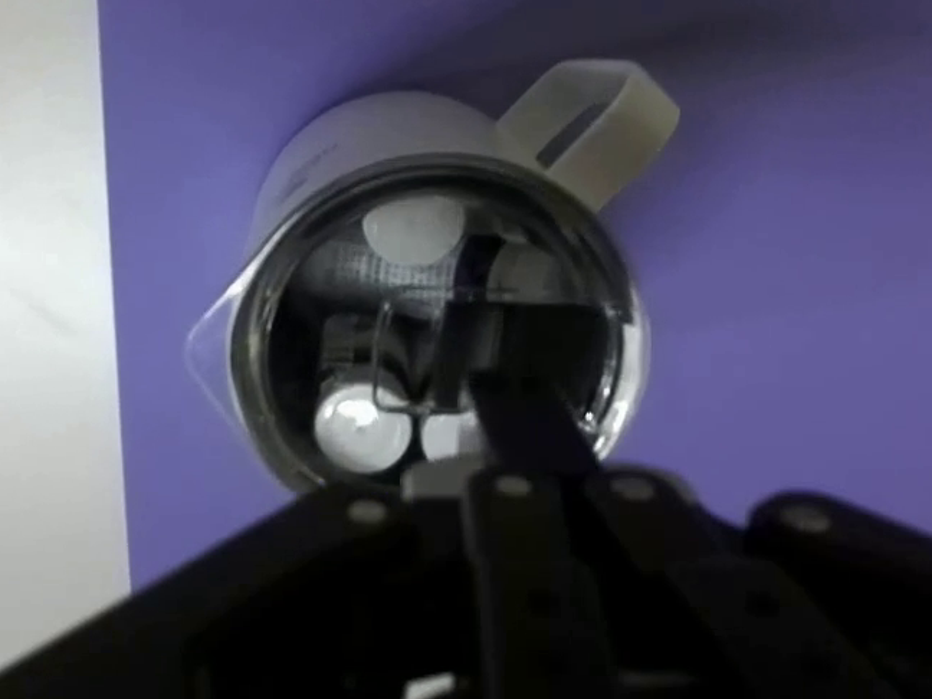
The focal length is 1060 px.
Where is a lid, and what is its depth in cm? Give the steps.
Position in the image: (412, 284)
Endpoints: (187, 361), (630, 281)
Apparent size = sqrt((630 - 187)^2 + (361 - 281)^2) = 450 px
Physical size: about 8.9 cm
Depth = focal length * physical size / apparent size = 1060 * 8.9 / 450 = 21.0 cm
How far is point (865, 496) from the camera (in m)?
0.338
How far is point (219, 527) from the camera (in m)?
0.338
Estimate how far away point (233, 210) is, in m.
0.302
